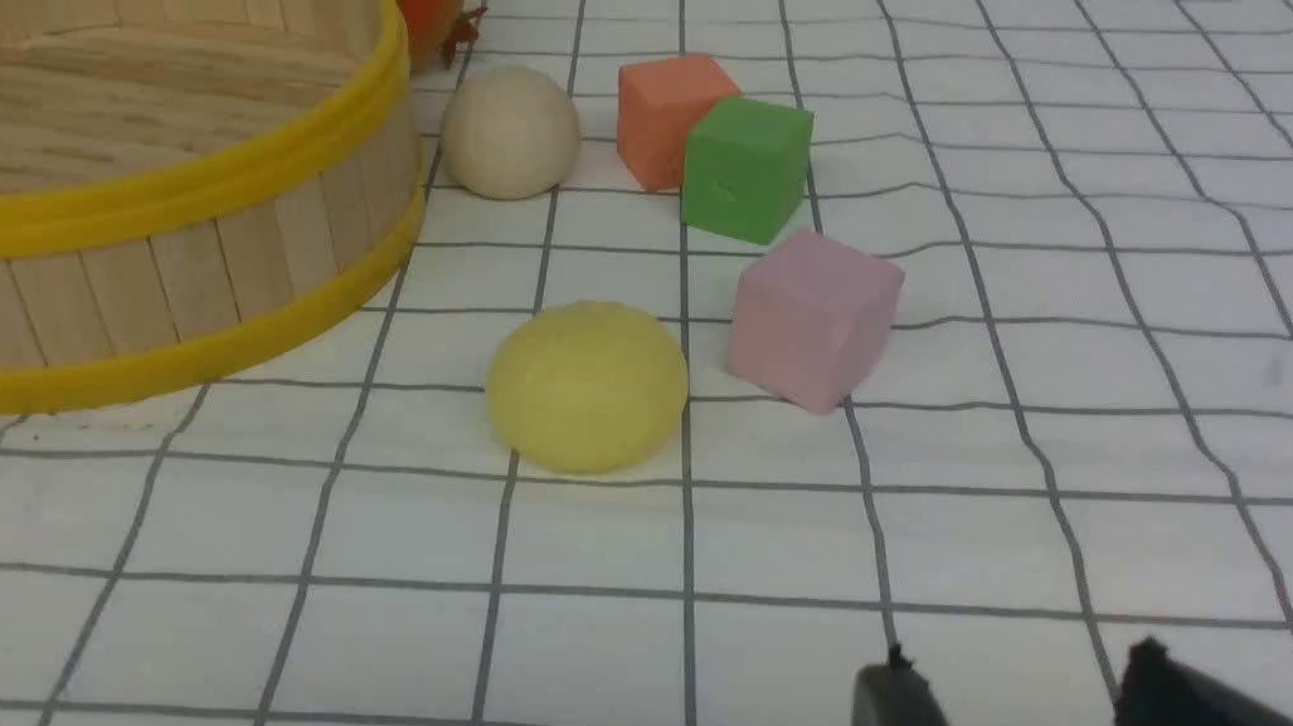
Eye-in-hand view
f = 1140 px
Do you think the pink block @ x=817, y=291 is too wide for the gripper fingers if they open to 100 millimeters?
No.

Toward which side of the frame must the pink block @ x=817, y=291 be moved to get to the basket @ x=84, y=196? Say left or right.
Left.

